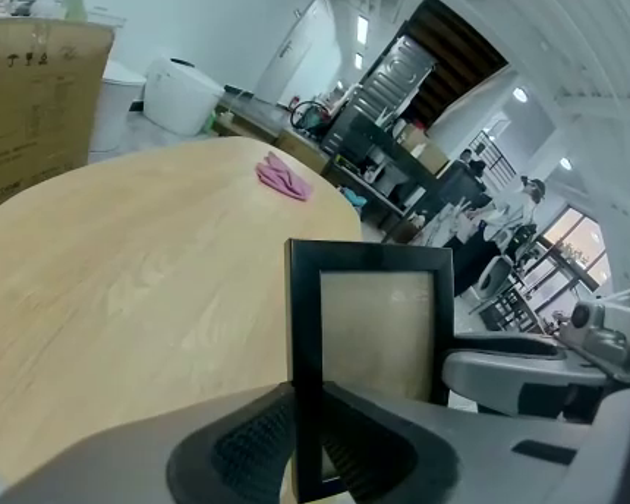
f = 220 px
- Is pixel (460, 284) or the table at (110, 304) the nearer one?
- the table at (110, 304)
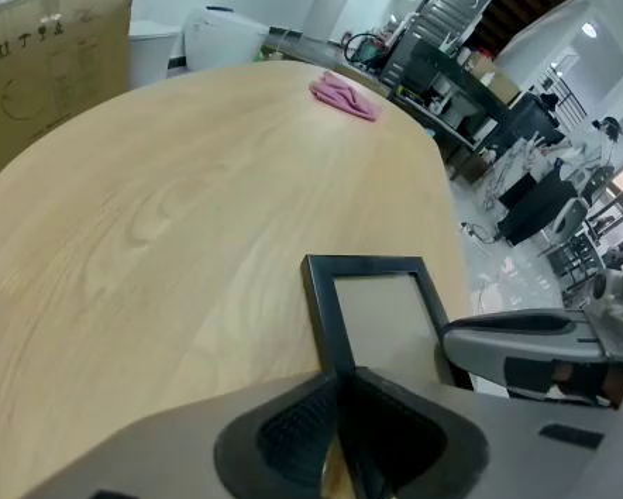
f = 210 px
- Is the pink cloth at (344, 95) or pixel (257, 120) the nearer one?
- pixel (257, 120)
